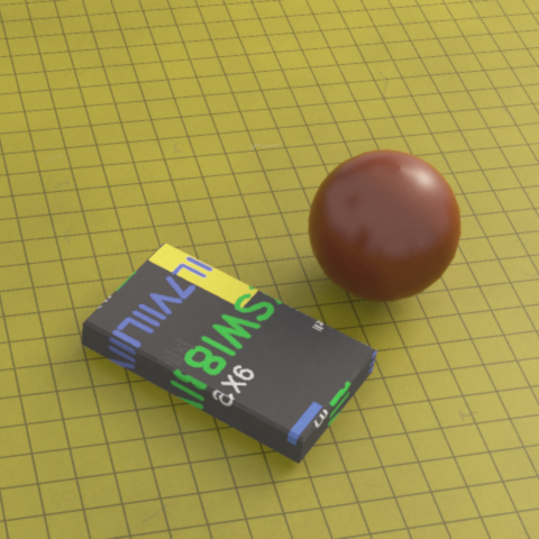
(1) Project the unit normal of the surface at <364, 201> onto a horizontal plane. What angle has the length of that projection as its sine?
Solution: Approximately 37°.
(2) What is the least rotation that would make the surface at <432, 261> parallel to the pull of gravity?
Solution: Approximately 11°.
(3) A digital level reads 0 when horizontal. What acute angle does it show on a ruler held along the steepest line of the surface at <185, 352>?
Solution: Approximately 0°.
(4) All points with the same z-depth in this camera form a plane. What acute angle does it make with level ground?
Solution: Approximately 46°.
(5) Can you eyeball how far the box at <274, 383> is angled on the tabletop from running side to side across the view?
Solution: Approximately 31°.
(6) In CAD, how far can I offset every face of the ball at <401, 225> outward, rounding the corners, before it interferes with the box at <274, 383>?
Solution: Approximately 1.2 centimetres.
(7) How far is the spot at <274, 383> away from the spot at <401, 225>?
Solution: Approximately 5.0 centimetres.
